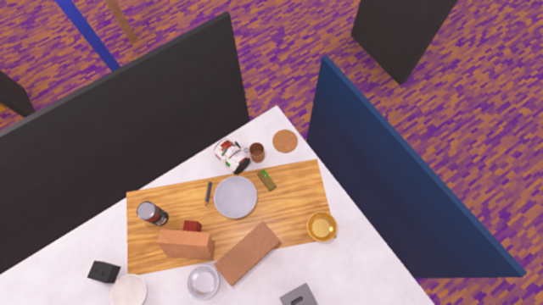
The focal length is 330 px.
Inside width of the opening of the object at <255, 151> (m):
0.047
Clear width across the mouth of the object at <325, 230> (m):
0.088
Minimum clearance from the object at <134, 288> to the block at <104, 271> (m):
0.011
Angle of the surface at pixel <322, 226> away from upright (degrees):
90
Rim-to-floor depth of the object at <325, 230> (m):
0.030
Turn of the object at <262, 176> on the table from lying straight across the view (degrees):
54
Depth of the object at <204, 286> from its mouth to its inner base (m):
0.024
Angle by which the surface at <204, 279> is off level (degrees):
0
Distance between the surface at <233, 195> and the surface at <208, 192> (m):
0.084
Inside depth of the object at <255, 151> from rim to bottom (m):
0.067
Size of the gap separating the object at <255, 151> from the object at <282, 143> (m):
0.042
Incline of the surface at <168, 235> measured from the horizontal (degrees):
16
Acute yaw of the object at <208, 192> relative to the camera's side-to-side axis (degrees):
84
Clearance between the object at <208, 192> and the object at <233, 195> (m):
0.028
